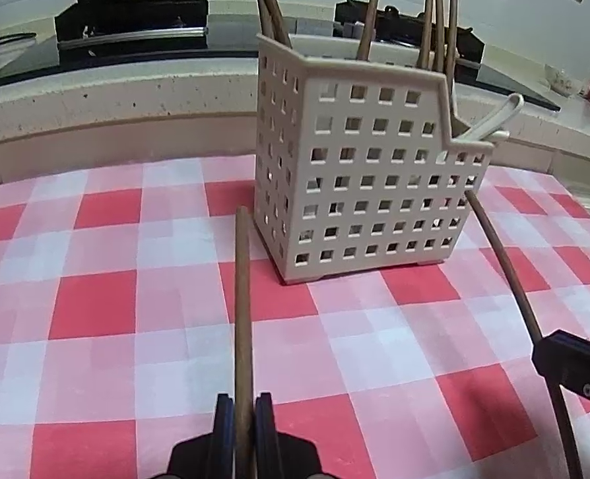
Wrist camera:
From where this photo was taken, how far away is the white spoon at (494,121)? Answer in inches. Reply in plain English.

Close to 9.3 inches.

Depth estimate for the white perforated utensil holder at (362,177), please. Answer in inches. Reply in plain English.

9.2 inches.

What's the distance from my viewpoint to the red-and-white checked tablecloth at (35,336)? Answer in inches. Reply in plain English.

Around 8.2 inches.

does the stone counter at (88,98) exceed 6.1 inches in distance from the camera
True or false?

True.

